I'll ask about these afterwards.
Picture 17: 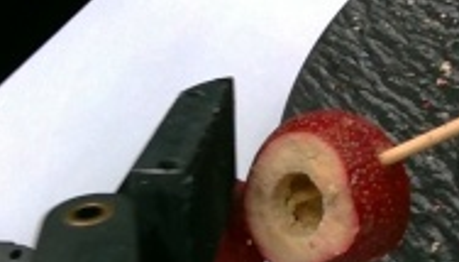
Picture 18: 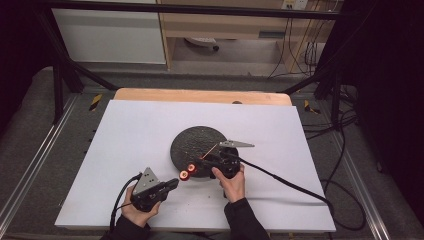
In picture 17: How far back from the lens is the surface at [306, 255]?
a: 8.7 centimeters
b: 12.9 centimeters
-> a
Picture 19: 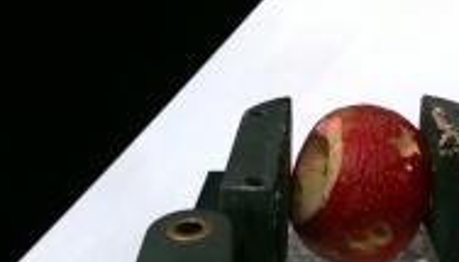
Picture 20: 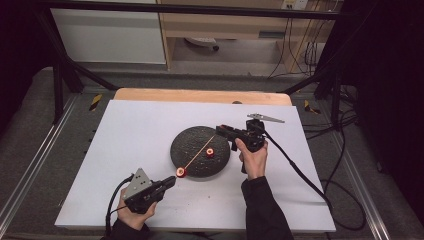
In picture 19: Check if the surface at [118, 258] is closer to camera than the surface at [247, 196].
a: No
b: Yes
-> a
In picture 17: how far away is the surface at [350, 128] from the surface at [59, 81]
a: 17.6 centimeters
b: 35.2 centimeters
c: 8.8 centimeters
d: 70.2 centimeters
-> b
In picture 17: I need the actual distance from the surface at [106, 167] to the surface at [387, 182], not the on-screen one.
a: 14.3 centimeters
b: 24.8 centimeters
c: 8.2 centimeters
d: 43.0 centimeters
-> b
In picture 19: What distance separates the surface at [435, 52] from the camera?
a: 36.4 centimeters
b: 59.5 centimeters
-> a
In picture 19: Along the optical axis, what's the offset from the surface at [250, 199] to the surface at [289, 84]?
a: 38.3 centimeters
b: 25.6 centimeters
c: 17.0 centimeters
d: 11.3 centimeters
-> a
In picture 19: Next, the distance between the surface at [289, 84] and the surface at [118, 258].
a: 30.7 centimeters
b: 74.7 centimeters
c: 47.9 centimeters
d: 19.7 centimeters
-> d
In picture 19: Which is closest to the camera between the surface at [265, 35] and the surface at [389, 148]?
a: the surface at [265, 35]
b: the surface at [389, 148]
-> b
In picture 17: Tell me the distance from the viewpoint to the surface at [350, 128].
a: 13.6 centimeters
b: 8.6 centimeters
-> b
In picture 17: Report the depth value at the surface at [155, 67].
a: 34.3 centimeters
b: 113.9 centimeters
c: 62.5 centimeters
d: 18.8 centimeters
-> a
